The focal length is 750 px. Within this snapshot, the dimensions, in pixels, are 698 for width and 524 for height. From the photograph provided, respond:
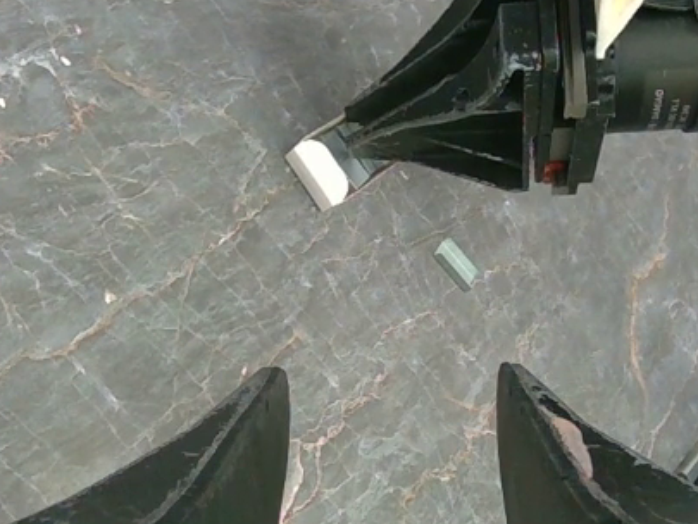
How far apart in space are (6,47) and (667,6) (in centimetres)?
22.4

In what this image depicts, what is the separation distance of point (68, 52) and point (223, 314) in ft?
0.365

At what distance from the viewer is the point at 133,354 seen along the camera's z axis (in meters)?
0.259

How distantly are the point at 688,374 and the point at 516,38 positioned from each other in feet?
1.175

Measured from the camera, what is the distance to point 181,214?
0.289 m

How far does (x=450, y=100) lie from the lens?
270 mm

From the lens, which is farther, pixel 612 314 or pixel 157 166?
pixel 612 314

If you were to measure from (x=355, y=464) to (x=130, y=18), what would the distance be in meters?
0.200

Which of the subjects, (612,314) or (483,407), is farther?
(612,314)

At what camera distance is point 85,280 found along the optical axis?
257 millimetres

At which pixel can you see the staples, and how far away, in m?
[454, 261], 0.379 m

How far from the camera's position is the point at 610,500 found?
0.078 m

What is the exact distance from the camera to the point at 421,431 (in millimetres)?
327

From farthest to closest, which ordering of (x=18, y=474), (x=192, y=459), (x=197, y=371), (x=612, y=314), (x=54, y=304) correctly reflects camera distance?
(x=612, y=314)
(x=197, y=371)
(x=54, y=304)
(x=18, y=474)
(x=192, y=459)

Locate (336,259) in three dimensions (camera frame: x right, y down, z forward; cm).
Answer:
(-0.5, -0.1, 33.0)

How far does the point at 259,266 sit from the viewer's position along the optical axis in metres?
0.303

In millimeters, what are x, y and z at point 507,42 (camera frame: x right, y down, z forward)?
(48, -66, 223)

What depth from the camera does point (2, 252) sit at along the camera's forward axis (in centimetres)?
24.4
